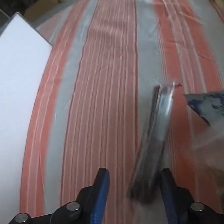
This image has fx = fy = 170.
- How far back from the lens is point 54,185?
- 16.3 cm
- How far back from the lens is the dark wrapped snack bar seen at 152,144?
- 12.5 cm
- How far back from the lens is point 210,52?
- 14.1 cm
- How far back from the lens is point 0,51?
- 18.0 cm
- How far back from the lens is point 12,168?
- 17.3 cm
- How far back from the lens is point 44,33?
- 35.8 cm
